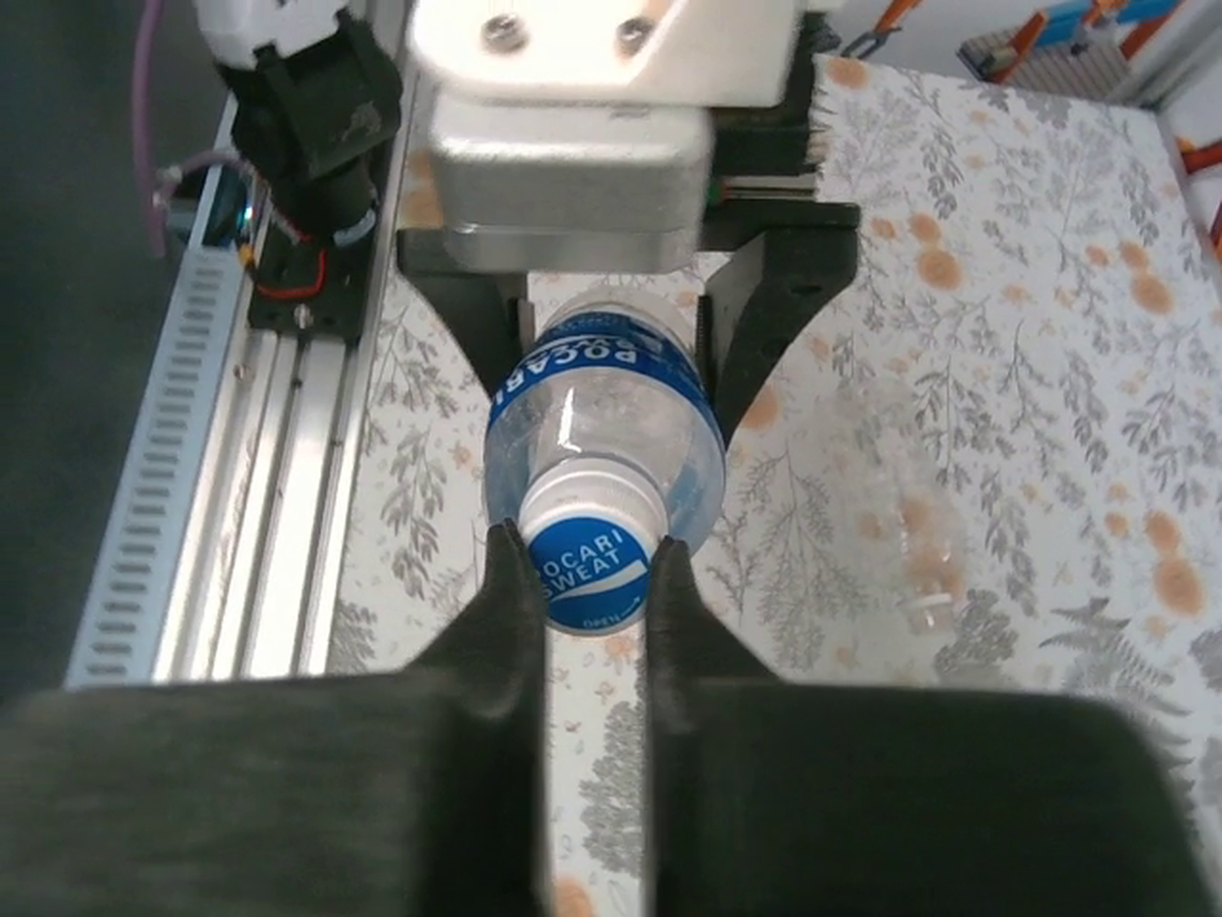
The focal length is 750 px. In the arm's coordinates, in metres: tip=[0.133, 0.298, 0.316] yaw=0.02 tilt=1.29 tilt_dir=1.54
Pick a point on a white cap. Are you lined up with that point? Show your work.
White cap: at (589, 545)
Spot straight below the gripper: (605, 552)
Error right in the image ≈ -0.004 m
Error up in the image ≈ -0.001 m
Image right, in the arm's axes = (cos(yaw), sin(yaw)) = (cos(0.02), sin(0.02)) = (1.000, 0.020)
Image up, in the arm's axes = (-sin(yaw), cos(yaw)) = (-0.020, 1.000)
Move = error right * image right + error up * image up = -0.004 * (1.000, 0.020) + (-0.001) * (-0.020, 1.000) = (-0.004, -0.001) m
Target = tip + move = (0.133, 0.298) + (-0.004, -0.001) = (0.129, 0.297) m
Length of the move = sqrt((-0.004)^2 + (-0.001)^2) = 0.004 m
Lined up (within 0.02 m)? 0.004 < 0.02, so yes
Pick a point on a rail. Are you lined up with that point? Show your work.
Rail: at (230, 497)
Spot straight below the gripper: (605, 552)
Error right in the image ≈ -0.168 m
Error up in the image ≈ 0.111 m
Image right, in the arm's axes = (cos(yaw), sin(yaw)) = (cos(0.02), sin(0.02)) = (1.000, 0.020)
Image up, in the arm's axes = (-sin(yaw), cos(yaw)) = (-0.020, 1.000)
Move = error right * image right + error up * image up = -0.168 * (1.000, 0.020) + 0.111 * (-0.020, 1.000) = (-0.170, 0.108) m
Target = tip + move = (0.133, 0.298) + (-0.170, 0.108) = (-0.037, 0.406) m
Length of the move = sqrt((-0.170)^2 + 0.108^2) = 0.201 m
Lined up (within 0.02 m)? 0.201 >= 0.02, so no
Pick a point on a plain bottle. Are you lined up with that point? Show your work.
Plain bottle: at (921, 554)
Spot straight below the gripper: (605, 552)
Error right in the image ≈ 0.274 m
Error up in the image ≈ 0.104 m
Image right, in the arm's axes = (cos(yaw), sin(yaw)) = (cos(0.02), sin(0.02)) = (1.000, 0.020)
Image up, in the arm's axes = (-sin(yaw), cos(yaw)) = (-0.020, 1.000)
Move = error right * image right + error up * image up = 0.274 * (1.000, 0.020) + 0.104 * (-0.020, 1.000) = (0.272, 0.109) m
Target = tip + move = (0.133, 0.298) + (0.272, 0.109) = (0.405, 0.407) m
Length of the move = sqrt(0.272^2 + 0.109^2) = 0.293 m
Lined up (within 0.02 m)? 0.293 >= 0.02, so no
